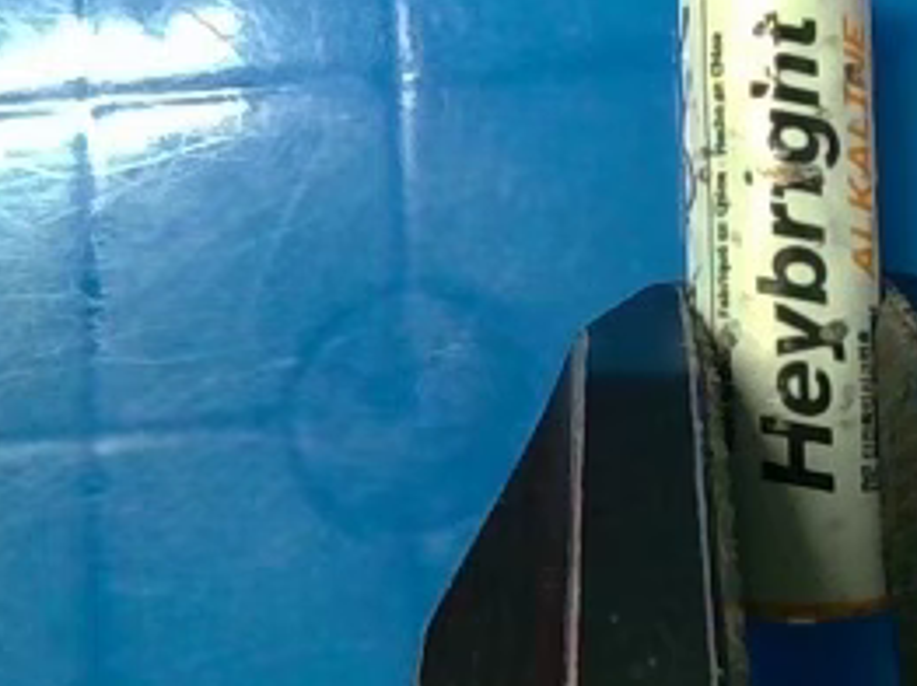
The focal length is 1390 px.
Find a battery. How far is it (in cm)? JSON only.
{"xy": [775, 5], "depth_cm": 9.6}
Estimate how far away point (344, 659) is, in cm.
10.2
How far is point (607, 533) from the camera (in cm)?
7.1
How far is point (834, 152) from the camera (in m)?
0.095
